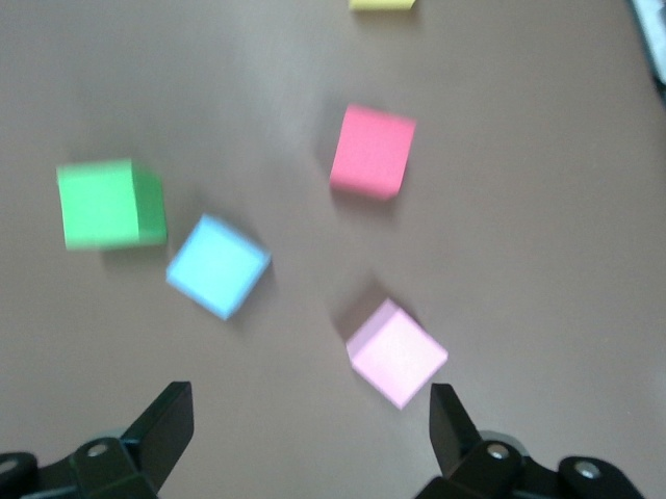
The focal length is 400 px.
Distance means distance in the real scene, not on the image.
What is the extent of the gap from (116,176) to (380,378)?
27.9 centimetres

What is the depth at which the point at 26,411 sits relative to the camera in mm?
391

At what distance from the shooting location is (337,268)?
1.314ft

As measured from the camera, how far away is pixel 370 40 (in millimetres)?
396

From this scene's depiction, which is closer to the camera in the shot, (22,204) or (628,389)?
(22,204)

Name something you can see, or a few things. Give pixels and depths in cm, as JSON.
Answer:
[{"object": "green cube", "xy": [109, 203], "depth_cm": 33.0}, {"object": "light blue cube", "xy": [219, 265], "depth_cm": 33.6}]

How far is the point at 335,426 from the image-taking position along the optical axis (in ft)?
1.329

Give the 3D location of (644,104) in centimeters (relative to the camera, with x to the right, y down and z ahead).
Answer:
(31.5, -15.3, 40.9)

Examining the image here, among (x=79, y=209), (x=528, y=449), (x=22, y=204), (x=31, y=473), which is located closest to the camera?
(x=31, y=473)

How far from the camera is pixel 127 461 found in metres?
0.099

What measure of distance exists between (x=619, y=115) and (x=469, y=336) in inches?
10.72

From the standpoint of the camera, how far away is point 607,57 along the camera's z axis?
1.330 ft

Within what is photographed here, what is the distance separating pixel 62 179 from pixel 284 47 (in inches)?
9.17

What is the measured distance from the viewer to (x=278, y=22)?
0.391 metres

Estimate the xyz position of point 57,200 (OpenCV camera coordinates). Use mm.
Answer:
(-270, -52, 387)

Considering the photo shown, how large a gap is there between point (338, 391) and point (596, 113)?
385 mm

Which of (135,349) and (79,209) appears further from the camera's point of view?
(135,349)

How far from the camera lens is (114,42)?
0.385 meters
